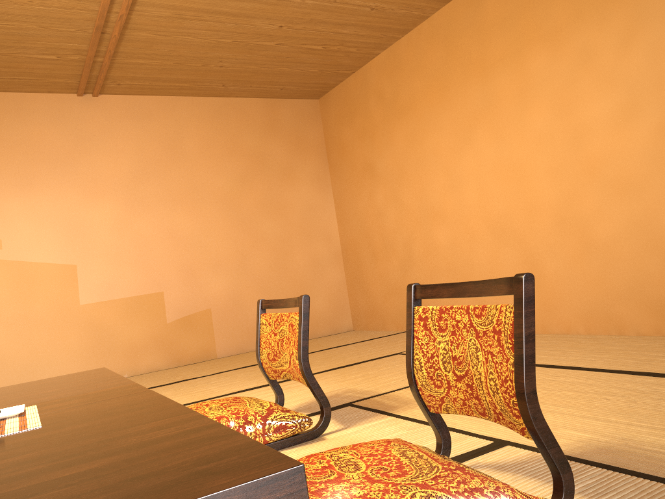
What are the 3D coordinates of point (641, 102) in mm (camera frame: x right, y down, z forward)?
(1686, -866, 3143)

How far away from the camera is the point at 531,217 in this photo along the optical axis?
3.89 metres

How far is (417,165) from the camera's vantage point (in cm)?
486

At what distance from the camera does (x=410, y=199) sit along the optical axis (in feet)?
16.4

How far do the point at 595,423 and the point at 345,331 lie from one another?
427cm

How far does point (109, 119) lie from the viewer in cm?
513

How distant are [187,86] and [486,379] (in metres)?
4.63

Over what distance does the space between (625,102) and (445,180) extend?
5.17 feet

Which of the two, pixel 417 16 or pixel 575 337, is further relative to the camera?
pixel 417 16

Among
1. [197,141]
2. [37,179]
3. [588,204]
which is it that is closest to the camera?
[588,204]

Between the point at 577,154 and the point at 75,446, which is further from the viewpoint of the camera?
the point at 577,154

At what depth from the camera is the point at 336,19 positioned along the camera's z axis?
4.32m

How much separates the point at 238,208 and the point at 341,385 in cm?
290

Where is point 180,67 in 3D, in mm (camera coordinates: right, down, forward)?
(-1267, -1605, 4789)

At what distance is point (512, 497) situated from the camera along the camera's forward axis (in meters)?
1.15

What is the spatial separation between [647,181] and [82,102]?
4.44 meters

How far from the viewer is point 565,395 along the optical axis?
7.44 ft

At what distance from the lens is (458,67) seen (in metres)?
4.32

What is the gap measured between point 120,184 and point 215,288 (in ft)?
4.12

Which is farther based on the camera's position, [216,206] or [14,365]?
[216,206]

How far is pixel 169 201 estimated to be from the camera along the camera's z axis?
17.4ft

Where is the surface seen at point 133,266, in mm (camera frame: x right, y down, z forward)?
(-1764, 45, 5102)

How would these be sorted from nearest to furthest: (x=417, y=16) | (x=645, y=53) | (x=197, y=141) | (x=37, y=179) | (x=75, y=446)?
1. (x=75, y=446)
2. (x=645, y=53)
3. (x=417, y=16)
4. (x=37, y=179)
5. (x=197, y=141)
